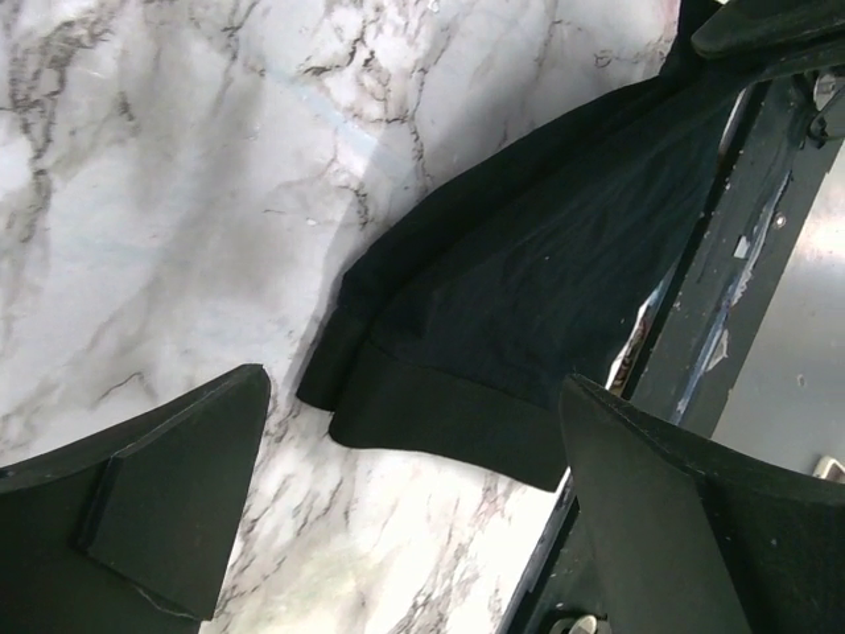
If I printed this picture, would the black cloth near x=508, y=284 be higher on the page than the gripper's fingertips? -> yes
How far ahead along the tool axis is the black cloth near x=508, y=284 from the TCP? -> 8.6 centimetres
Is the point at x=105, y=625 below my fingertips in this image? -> yes
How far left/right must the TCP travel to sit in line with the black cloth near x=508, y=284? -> 4.5 centimetres to the right
